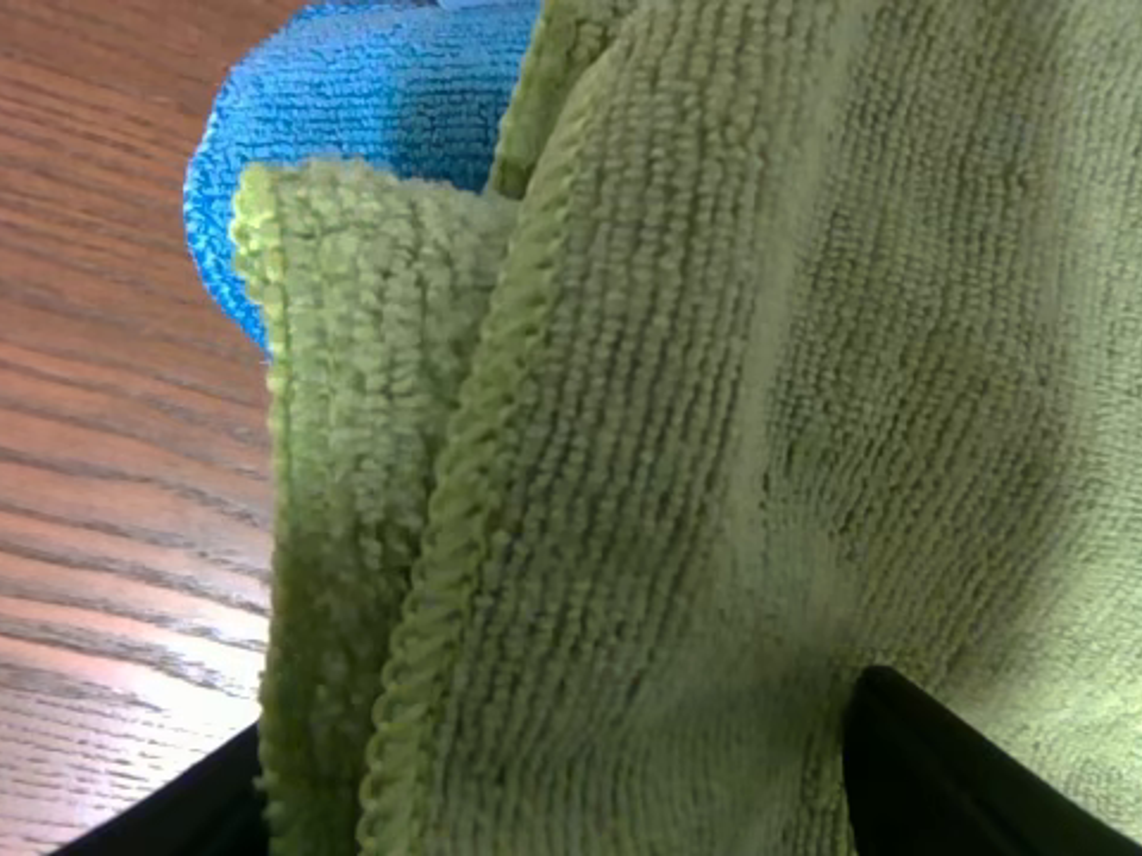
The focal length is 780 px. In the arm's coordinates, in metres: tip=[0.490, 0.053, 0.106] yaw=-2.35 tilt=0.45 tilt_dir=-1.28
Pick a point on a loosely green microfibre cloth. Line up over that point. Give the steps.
Loosely green microfibre cloth: at (852, 381)
Going straight down, the gripper lands at: (599, 702)
Gap right in the picture ≈ 0.028 m
Gap up in the picture ≈ 0.040 m
Picture right, in the arm's axes = (cos(yaw), sin(yaw)) = (cos(-2.35), sin(-2.35)) = (-0.703, -0.711)
Picture up, in the arm's axes = (-sin(yaw), cos(yaw)) = (0.711, -0.703)
Move = gap right × picture right + gap up × picture up = 0.028 × (-0.703, -0.711) + 0.040 × (0.711, -0.703) = (0.009, -0.048) m
Goal = tip + move = (0.490, 0.053) + (0.009, -0.048) = (0.499, 0.005) m
Length of the move = √(0.009² + (-0.048)²) = 0.049 m
Lined up to begin with (within 0.02 m)? 0.049 ≥ 0.02, so no
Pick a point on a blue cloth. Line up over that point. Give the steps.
Blue cloth: at (377, 84)
Going straight down, the gripper lands at: (599, 702)
Gap right in the picture ≈ -0.026 m
Gap up in the picture ≈ 0.078 m
Picture right, in the arm's axes = (cos(yaw), sin(yaw)) = (cos(-2.35), sin(-2.35)) = (-0.703, -0.711)
Picture up, in the arm's axes = (-sin(yaw), cos(yaw)) = (0.711, -0.703)
Move = gap right × picture right + gap up × picture up = -0.026 × (-0.703, -0.711) + 0.078 × (0.711, -0.703) = (0.074, -0.036) m
Goal = tip + move = (0.490, 0.053) + (0.074, -0.036) = (0.564, 0.017) m
Length of the move = √(0.074² + (-0.036)²) = 0.082 m
Lined up to begin with (within 0.02 m)? 0.082 ≥ 0.02, so no
